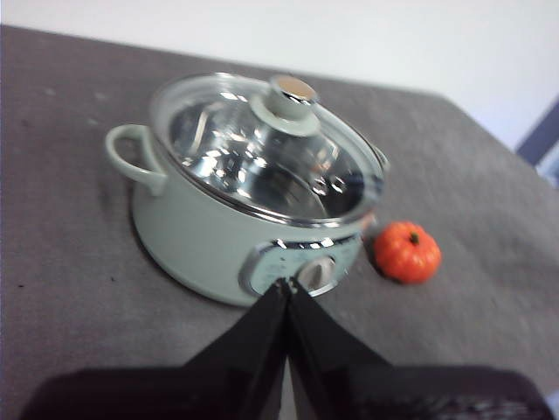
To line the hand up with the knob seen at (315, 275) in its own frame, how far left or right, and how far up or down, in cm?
right 2.6, down 10.5
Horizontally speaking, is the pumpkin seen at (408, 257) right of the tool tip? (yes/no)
yes
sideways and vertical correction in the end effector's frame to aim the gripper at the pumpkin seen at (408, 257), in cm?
right 15.0, down 15.2
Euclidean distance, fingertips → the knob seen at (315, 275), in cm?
22.2
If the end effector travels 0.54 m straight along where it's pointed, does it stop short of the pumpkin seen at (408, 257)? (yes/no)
no
